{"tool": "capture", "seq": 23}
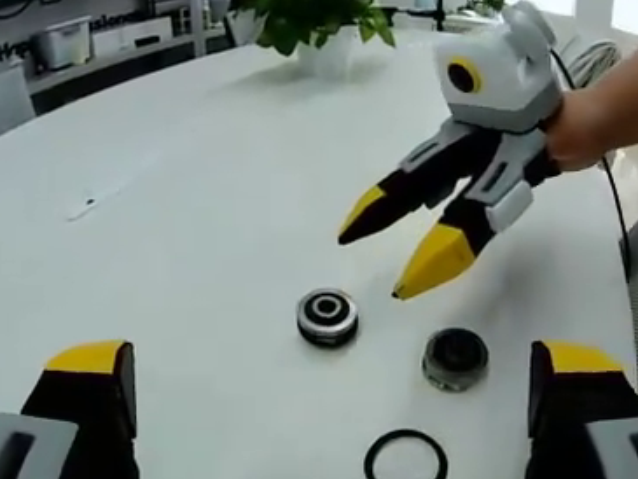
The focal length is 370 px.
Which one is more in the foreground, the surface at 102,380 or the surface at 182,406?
the surface at 102,380
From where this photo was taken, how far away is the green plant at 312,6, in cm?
68.7 centimetres
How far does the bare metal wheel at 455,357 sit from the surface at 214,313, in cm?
17.6 centimetres
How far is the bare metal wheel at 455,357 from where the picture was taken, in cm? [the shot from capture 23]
21.4 centimetres
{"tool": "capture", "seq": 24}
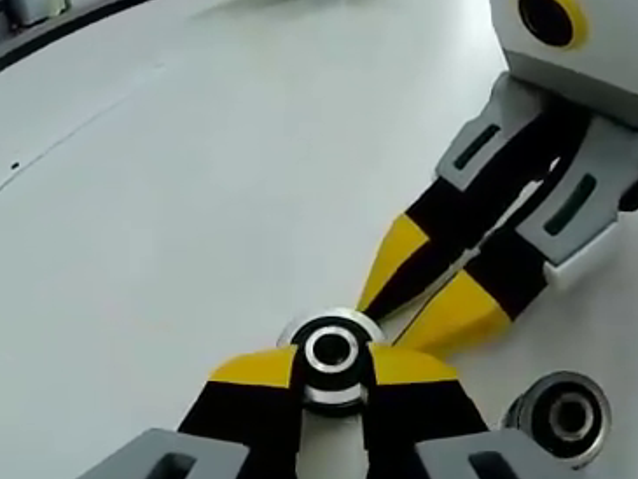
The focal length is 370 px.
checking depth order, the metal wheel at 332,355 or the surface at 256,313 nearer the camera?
the metal wheel at 332,355
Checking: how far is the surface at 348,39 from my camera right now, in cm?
41.6 centimetres
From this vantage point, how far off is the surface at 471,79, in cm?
32.2 centimetres
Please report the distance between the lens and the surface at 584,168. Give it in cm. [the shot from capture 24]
10.2 centimetres
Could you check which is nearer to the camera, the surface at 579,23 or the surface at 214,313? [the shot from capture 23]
the surface at 214,313
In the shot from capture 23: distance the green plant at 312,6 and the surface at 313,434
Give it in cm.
78.6 centimetres
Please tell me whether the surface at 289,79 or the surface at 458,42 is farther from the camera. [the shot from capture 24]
the surface at 458,42
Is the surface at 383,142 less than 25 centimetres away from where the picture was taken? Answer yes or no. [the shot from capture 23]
no
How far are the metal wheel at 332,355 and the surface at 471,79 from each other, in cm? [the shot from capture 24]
31.0 centimetres
